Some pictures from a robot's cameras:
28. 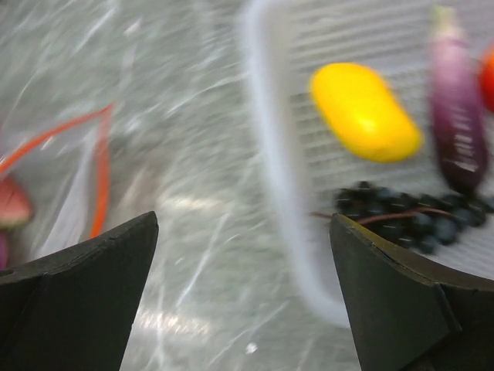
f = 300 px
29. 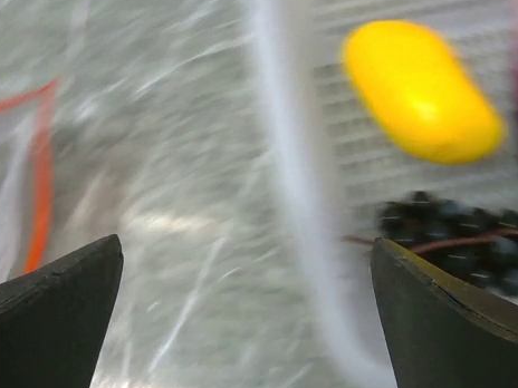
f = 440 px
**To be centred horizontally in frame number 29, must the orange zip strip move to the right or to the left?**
right

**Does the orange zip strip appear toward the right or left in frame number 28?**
left

